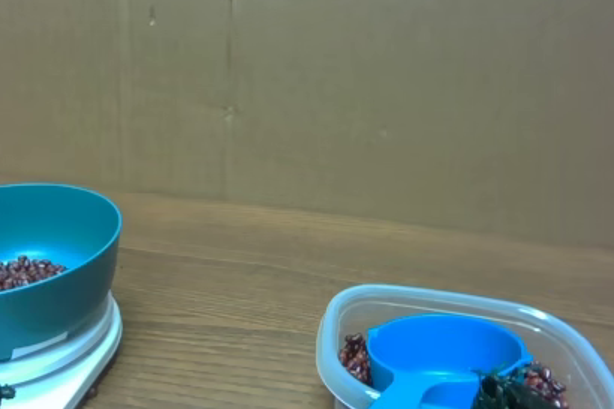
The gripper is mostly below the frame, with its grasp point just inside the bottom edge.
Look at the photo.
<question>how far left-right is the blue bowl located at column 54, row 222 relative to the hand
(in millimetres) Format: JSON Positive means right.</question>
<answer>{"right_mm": -157}</answer>
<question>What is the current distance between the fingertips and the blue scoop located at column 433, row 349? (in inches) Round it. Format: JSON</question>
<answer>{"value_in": 10}</answer>
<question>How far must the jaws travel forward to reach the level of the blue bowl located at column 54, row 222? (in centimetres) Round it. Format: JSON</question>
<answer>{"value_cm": 30}</answer>
